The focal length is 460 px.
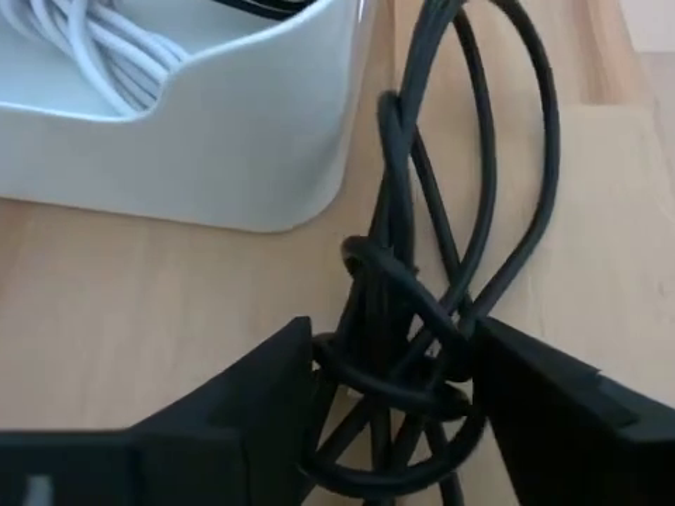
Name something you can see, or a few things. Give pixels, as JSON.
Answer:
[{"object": "white cable", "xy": [107, 56]}]

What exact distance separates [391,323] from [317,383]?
21 millimetres

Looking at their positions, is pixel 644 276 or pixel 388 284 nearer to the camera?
pixel 388 284

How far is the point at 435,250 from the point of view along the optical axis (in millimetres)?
142

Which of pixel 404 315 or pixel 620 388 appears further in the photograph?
pixel 404 315

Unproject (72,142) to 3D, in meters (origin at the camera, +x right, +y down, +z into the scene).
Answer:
(-0.066, -0.028, 0.116)

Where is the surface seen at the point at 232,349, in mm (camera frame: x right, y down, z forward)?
(-30, 28, 133)

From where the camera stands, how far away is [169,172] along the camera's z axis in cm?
12.1

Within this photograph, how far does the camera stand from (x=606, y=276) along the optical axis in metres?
0.14

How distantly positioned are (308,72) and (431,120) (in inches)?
3.05

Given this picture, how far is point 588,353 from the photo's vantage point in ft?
0.42

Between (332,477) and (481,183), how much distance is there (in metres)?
0.10

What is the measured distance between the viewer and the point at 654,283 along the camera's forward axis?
135 millimetres

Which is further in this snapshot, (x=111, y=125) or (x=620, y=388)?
(x=111, y=125)

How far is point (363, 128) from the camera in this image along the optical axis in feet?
0.53

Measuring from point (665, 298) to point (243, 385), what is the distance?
131mm

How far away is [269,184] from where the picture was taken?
0.407ft

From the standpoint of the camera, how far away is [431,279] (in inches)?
5.47
